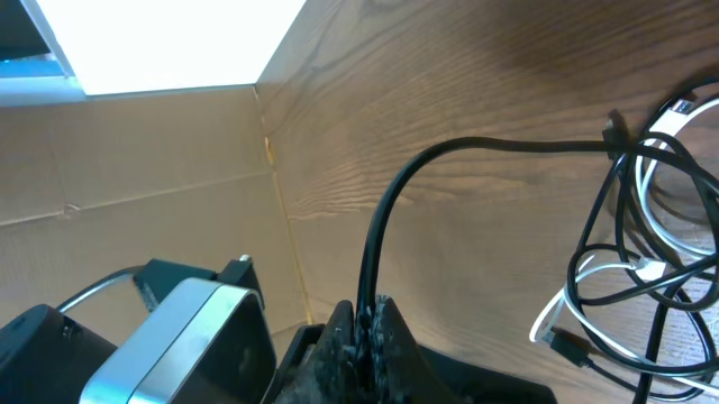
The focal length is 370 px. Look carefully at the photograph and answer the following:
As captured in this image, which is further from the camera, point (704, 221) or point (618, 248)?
point (618, 248)

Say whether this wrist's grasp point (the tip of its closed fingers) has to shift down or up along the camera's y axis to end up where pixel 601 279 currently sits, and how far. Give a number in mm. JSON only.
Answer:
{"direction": "down", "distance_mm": 27}

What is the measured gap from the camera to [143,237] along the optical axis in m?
0.779

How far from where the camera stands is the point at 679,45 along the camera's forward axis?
21.0 centimetres

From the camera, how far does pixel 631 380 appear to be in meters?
0.275

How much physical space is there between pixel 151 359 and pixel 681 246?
0.294 m

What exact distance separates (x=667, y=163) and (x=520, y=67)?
12.7cm

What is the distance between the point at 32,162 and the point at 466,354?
851 millimetres

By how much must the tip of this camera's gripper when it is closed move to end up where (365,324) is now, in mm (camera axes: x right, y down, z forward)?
(2, -8, -17)

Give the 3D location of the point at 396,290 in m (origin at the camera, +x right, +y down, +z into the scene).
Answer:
(0.059, 0.133, 0.540)

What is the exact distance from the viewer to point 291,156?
0.789 m

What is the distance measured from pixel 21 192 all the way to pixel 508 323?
0.874 meters

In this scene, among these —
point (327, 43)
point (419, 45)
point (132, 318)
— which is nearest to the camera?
point (419, 45)

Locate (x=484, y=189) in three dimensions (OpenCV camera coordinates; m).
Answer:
(0.126, -0.011, 0.356)

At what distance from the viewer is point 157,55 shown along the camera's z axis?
0.654 meters

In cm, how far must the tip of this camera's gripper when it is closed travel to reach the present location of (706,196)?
24.1

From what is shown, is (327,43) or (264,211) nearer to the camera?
(327,43)

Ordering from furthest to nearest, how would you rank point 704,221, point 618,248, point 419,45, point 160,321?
1. point 419,45
2. point 618,248
3. point 704,221
4. point 160,321

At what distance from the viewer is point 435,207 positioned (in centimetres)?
42.5

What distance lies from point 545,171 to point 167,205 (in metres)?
0.764

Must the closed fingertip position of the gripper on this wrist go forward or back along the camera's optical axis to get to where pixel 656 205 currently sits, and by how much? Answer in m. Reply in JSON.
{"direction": "forward", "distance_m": 0.142}

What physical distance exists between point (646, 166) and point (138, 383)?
0.292 m

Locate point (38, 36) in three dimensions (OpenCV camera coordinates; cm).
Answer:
(-52.5, -27.1, 59.7)

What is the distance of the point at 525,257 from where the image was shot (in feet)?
1.092

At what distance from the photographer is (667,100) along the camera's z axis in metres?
0.219

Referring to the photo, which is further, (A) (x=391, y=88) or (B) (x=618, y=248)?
(A) (x=391, y=88)

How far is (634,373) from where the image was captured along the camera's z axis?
10.71 inches
